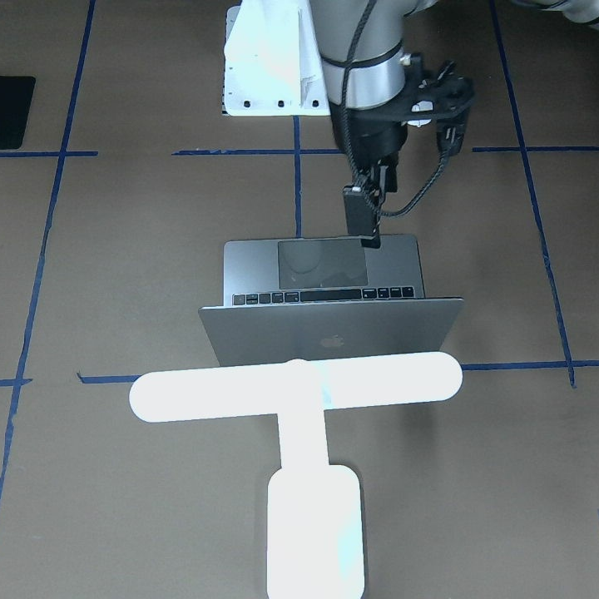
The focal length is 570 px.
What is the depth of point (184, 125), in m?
1.012
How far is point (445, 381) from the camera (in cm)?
48.1
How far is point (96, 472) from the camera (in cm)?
76.8
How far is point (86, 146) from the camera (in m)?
0.978
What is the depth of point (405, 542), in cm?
74.9
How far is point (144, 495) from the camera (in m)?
0.757
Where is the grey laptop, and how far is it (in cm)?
(296, 297), 87.5 cm
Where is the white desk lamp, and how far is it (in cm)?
(315, 535), 42.7 cm
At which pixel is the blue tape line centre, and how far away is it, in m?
(298, 187), 0.965 m
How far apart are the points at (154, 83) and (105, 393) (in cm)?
58.1
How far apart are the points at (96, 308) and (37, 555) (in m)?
0.340
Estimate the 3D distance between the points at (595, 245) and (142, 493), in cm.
78.9
